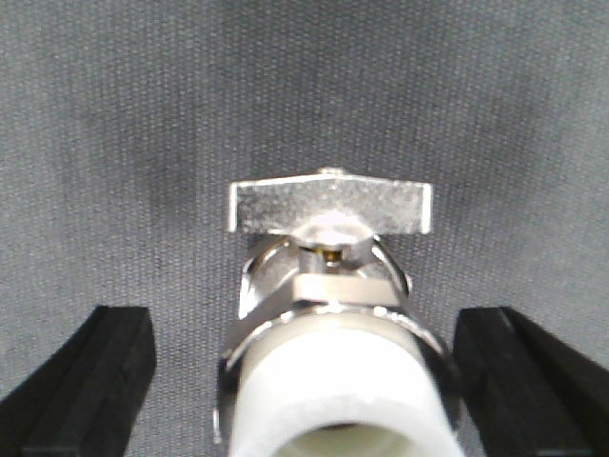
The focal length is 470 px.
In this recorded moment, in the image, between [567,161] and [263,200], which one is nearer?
[263,200]

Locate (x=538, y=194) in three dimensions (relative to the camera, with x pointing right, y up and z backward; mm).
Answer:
(84, 7, -170)

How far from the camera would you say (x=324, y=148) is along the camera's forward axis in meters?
0.165

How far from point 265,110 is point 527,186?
9.7 centimetres

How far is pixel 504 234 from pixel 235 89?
0.110 meters

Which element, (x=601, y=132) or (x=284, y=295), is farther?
(x=601, y=132)

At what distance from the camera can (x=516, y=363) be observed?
89mm

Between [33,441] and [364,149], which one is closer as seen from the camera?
[33,441]

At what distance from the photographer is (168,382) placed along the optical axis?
187 millimetres

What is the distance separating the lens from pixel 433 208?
0.542 feet

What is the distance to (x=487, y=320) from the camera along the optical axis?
101mm

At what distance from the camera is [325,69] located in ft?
0.516

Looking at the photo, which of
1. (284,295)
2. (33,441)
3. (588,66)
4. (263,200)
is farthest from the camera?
(588,66)

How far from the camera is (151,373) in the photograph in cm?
11.0

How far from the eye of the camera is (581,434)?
0.072 metres

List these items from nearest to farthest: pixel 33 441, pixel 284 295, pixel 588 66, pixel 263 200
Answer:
pixel 33 441 < pixel 284 295 < pixel 263 200 < pixel 588 66

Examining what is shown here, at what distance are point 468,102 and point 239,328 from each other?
0.114m

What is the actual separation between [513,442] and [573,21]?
0.454 feet

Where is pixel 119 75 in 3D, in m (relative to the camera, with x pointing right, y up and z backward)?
(-0.060, 0.045, -0.154)

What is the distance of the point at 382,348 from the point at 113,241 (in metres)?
0.120

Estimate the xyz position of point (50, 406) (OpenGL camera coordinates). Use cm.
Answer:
(-4.0, -3.1, -7.6)

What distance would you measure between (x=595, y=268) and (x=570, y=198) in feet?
0.099

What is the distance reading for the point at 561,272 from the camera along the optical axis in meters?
0.179
